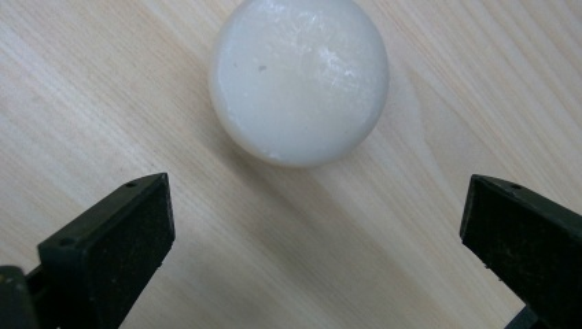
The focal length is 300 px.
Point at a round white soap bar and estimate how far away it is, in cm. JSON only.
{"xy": [299, 67], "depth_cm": 9.9}
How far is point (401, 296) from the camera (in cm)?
15.7
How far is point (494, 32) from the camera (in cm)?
14.9
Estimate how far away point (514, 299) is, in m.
0.167
